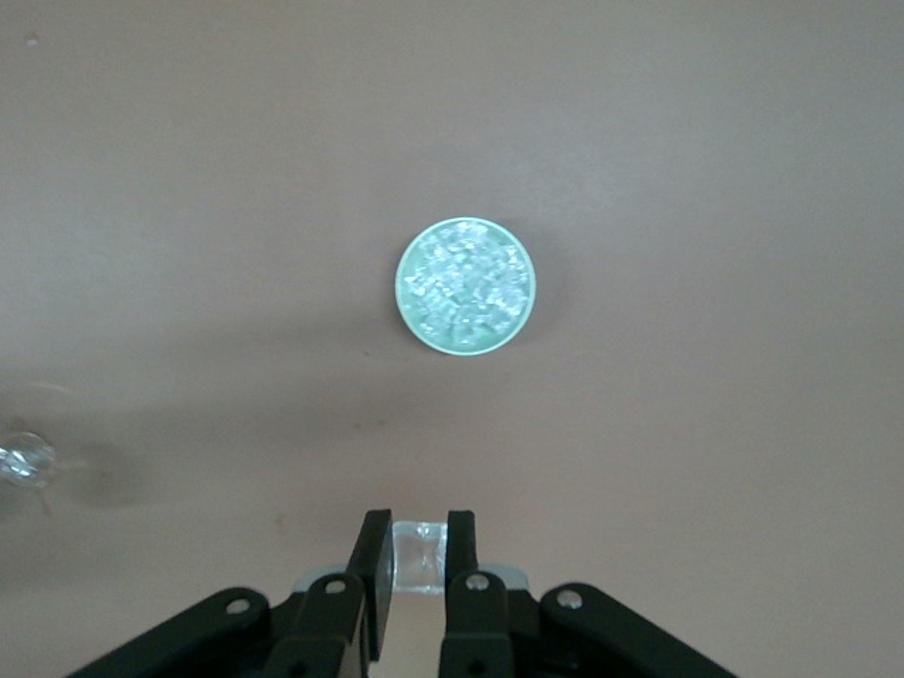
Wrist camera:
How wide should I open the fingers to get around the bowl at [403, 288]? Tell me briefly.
The bowl at [403, 288] measures 13.8 cm across.

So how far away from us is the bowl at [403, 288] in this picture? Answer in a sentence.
The picture puts the bowl at [403, 288] at a depth of 54.2 cm.

